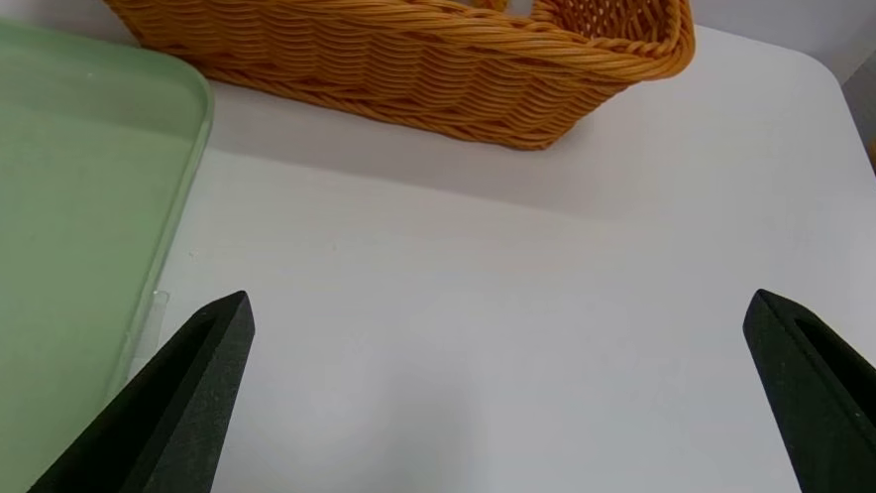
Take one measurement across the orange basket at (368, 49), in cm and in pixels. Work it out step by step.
True size ≈ 23.6 cm
Edges: (192, 63), (687, 63)
Size in the image = 687 - 192 = 495 px
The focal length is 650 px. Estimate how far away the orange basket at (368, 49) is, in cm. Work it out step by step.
Distance = focal length × true size / size in the image = 650 × 23.6 / 495 = 31.0 cm
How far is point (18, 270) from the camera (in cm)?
25.4
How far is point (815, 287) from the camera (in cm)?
35.5
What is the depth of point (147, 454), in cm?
8.3
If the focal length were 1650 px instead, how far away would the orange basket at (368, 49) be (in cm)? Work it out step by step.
Distance = focal length × true size / size in the image = 1650 × 23.6 / 495 = 78.7 cm
